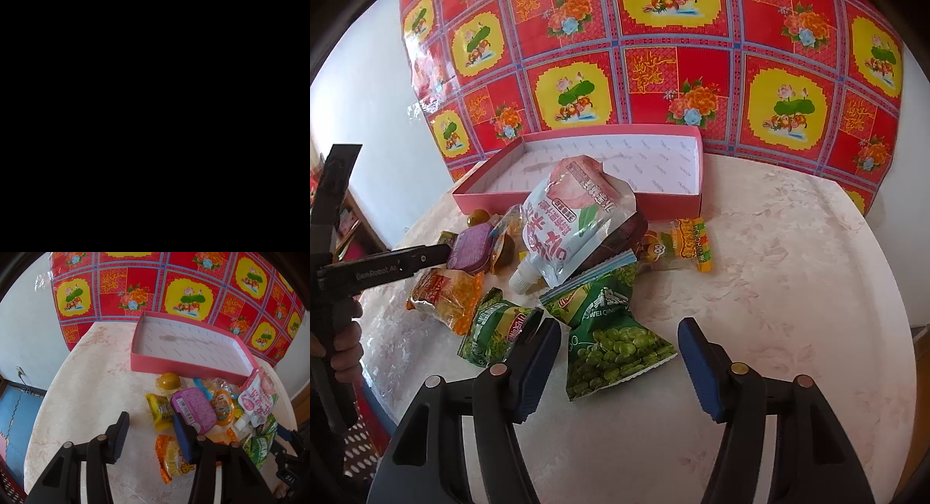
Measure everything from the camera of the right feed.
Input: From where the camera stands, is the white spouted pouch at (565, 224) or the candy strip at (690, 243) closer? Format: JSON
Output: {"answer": "white spouted pouch"}
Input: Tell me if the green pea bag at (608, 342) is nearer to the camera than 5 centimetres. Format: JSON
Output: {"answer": false}
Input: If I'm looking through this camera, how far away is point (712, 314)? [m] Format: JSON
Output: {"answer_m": 0.137}
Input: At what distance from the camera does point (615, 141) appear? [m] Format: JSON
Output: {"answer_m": 0.310}
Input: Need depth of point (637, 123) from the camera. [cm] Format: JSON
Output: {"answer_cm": 28.7}
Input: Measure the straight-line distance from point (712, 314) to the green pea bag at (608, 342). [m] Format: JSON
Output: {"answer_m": 0.069}
